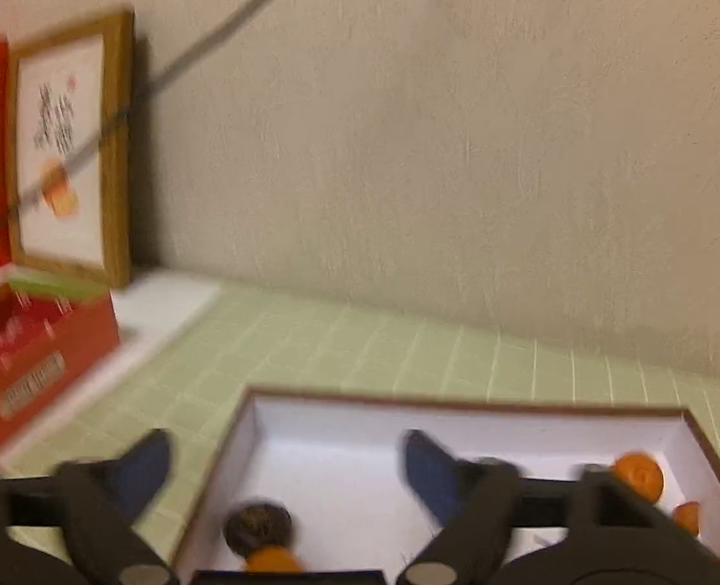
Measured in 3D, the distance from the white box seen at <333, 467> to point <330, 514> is 4.0 cm.
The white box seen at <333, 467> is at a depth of 30.3 cm.
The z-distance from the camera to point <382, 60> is 42.8 cm.
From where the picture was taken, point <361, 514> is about 26.9 cm away.
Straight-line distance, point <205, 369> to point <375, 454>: 16.8 cm.
